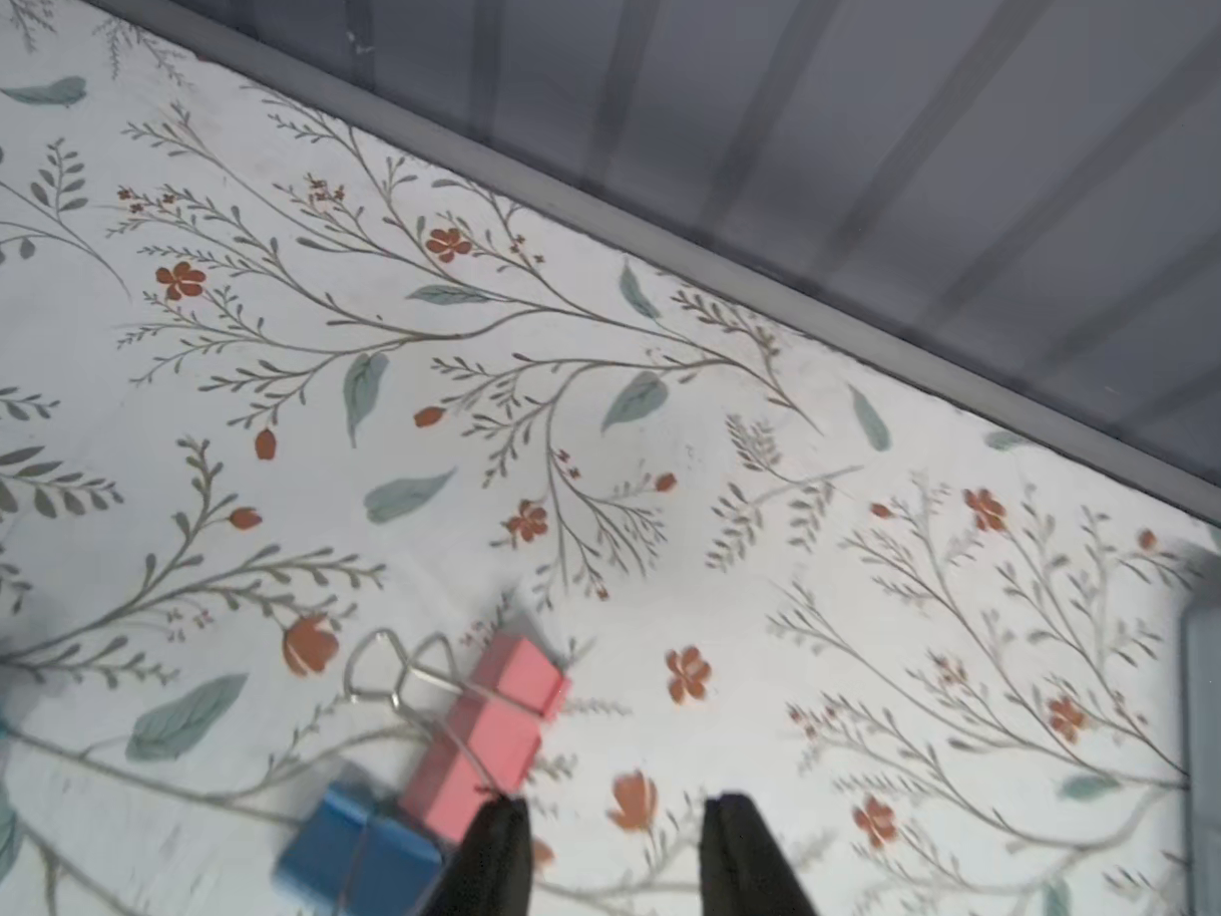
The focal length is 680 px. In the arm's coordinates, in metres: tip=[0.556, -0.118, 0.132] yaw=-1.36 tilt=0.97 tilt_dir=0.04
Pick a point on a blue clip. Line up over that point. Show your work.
Blue clip: pixel (357, 856)
Going straight down, the gripper lands at: (514, 826)
Gap right in the picture ≈ -0.041 m
Gap up in the picture ≈ -0.007 m
Picture right, in the arm's axes = (cos(yaw), sin(yaw)) = (cos(-1.36), sin(-1.36)) = (0.209, -0.978)
Picture up, in the arm's axes = (-sin(yaw), cos(yaw)) = (0.978, 0.209)
Move = gap right × picture right + gap up × picture up = -0.041 × (0.209, -0.978) + (-0.007) × (0.978, 0.209) = (-0.015, 0.039) m
New position = tip + move = (0.556, -0.118) + (-0.015, 0.039) = (0.541, -0.079) m
Length of the move = √((-0.015)² + 0.039²) = 0.042 m
Already lined up (within 0.02 m)? 0.042 ≥ 0.02, so no
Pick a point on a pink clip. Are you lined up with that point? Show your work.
Pink clip: pixel (517, 688)
Going straight down, the gripper lands at: (514, 826)
Gap right in the picture ≈ -0.003 m
Gap up in the picture ≈ 0.033 m
Picture right, in the arm's axes = (cos(yaw), sin(yaw)) = (cos(-1.36), sin(-1.36)) = (0.209, -0.978)
Picture up, in the arm's axes = (-sin(yaw), cos(yaw)) = (0.978, 0.209)
Move = gap right × picture right + gap up × picture up = -0.003 × (0.209, -0.978) + 0.033 × (0.978, 0.209) = (0.032, 0.010) m
New position = tip + move = (0.556, -0.118) + (0.032, 0.010) = (0.588, -0.108) m
Length of the move = √(0.032² + 0.010²) = 0.034 m
Lined up (within 0.02 m)? 0.034 ≥ 0.02, so no
